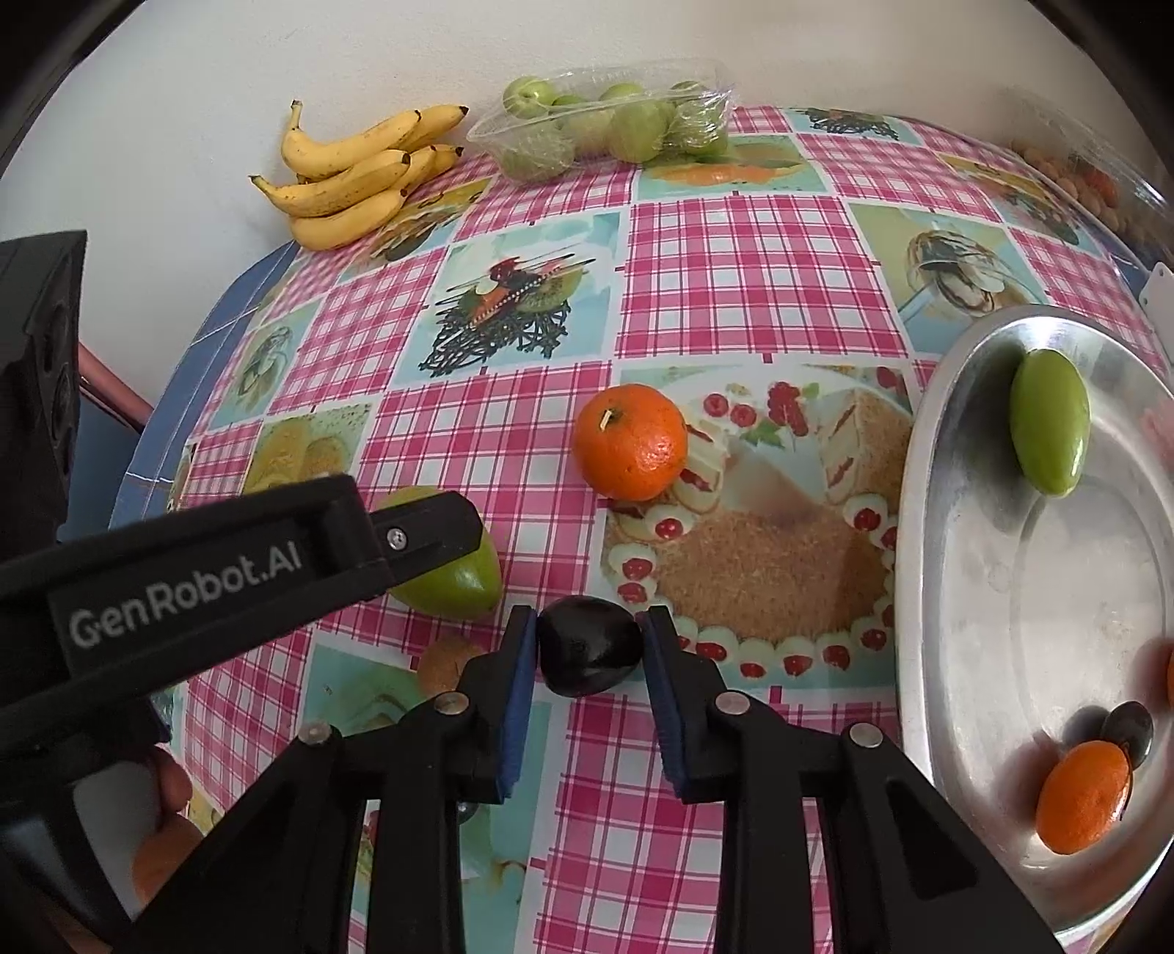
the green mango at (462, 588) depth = 5.0 inches
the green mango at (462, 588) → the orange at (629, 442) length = 2.5 inches
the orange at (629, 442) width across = 1.4 inches
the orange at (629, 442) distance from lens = 5.0 inches
